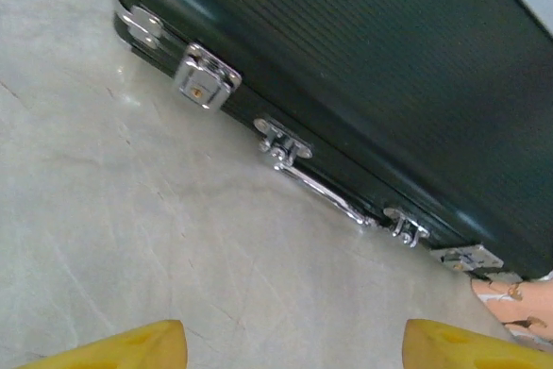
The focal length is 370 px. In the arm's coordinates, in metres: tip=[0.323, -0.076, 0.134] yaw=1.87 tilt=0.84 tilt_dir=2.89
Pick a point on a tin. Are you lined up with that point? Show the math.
Tin: at (551, 303)
Going straight down, the gripper lands at: (179, 314)
Error right in the image ≈ 0.232 m
Error up in the image ≈ 0.002 m
Image right, in the arm's axes = (cos(yaw), sin(yaw)) = (cos(1.87), sin(1.87)) = (-0.295, 0.956)
Image up, in the arm's axes = (-sin(yaw), cos(yaw)) = (-0.956, -0.295)
Move = error right * image right + error up * image up = 0.232 * (-0.295, 0.956) + 0.002 * (-0.956, -0.295) = (-0.070, 0.221) m
Goal = tip + move = (0.323, -0.076) + (-0.070, 0.221) = (0.253, 0.145) m
Length of the move = sqrt((-0.070)^2 + 0.221^2) = 0.232 m
Lined up (within 0.02 m)? 0.232 >= 0.02, so no
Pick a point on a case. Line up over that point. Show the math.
Case: at (391, 77)
Going straight down, the gripper lands at: (179, 314)
Error right in the image ≈ 0.082 m
Error up in the image ≈ 0.119 m
Image right, in the arm's axes = (cos(yaw), sin(yaw)) = (cos(1.87), sin(1.87)) = (-0.295, 0.956)
Image up, in the arm's axes = (-sin(yaw), cos(yaw)) = (-0.956, -0.295)
Move = error right * image right + error up * image up = 0.082 * (-0.295, 0.956) + 0.119 * (-0.956, -0.295) = (-0.138, 0.043) m
Goal = tip + move = (0.323, -0.076) + (-0.138, 0.043) = (0.185, -0.033) m
Length of the move = sqrt((-0.138)^2 + 0.043^2) = 0.145 m
Lined up before the move (within 0.02 m)? 0.145 >= 0.02, so no
